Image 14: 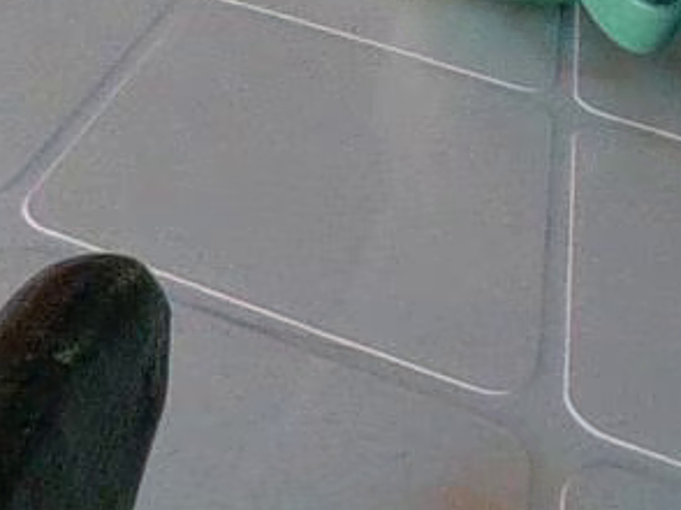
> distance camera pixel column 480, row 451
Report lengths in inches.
5.9
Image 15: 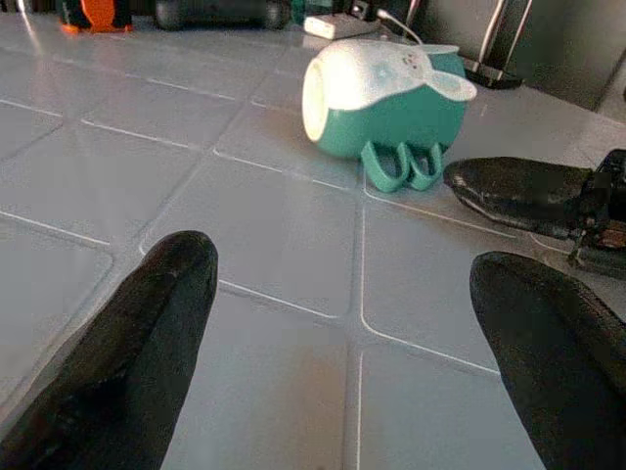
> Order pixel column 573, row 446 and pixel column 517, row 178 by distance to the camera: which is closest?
pixel column 573, row 446
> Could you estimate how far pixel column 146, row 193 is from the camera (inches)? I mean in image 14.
7.6
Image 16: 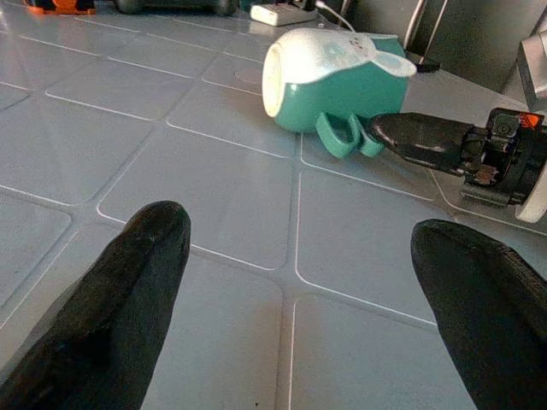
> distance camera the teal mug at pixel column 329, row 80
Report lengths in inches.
9.5
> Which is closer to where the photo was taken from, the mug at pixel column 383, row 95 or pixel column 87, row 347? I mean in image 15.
pixel column 87, row 347
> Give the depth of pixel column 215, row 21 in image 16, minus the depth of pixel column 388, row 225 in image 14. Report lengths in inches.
14.4
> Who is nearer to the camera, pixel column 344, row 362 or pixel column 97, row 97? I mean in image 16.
pixel column 344, row 362
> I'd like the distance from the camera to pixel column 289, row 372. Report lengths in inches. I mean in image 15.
5.7
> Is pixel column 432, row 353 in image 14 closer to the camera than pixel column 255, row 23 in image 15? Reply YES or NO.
YES.
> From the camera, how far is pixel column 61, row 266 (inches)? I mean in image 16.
5.8
